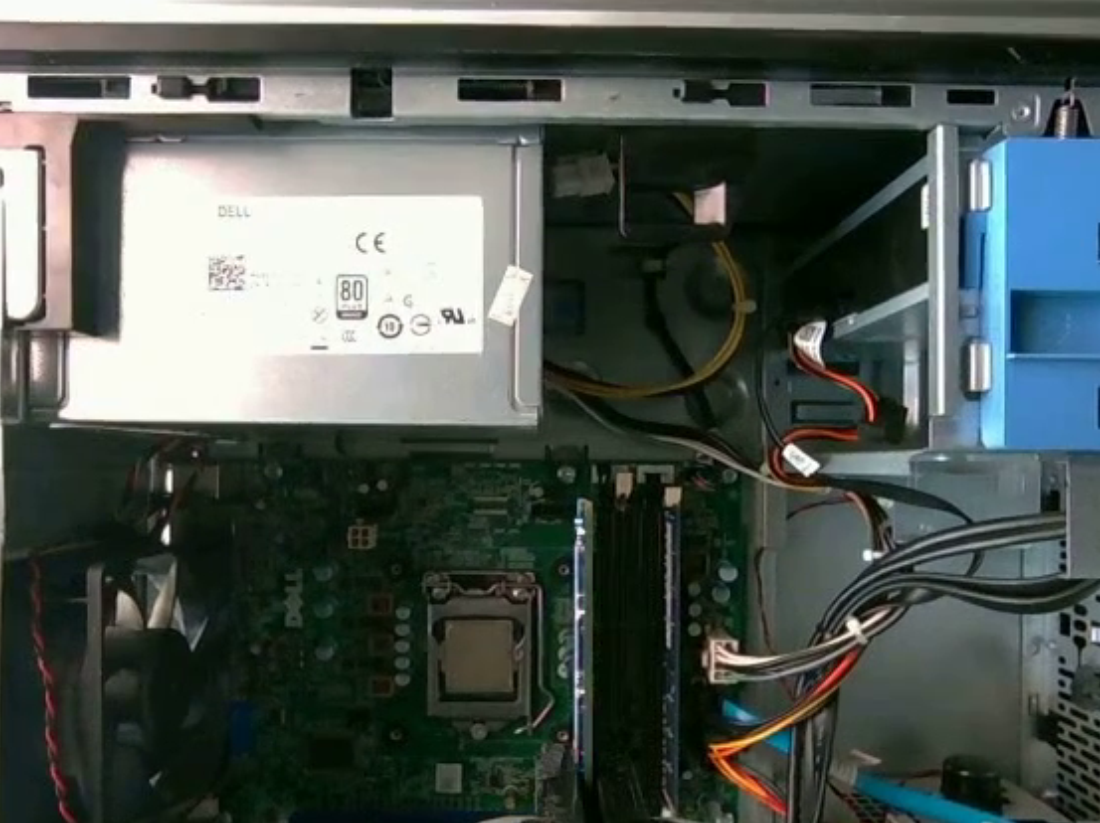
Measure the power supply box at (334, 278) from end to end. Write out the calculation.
Physical span ≈ 11.4 cm
Opposite edges: (119, 277), (541, 280)
Apparent span = √((541 - 119)² + (280 - 277)²) = 422 px
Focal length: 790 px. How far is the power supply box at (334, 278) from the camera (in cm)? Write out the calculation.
Depth = focal length × physical span / apparent span = 790 × 11.4 / 422 = 21.3 cm
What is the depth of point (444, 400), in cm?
21.3
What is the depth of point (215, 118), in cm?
20.4
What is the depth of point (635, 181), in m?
0.216
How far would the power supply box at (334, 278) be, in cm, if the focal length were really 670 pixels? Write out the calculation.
Depth = focal length × physical span / apparent span = 670 × 11.4 / 422 = 18.1 cm
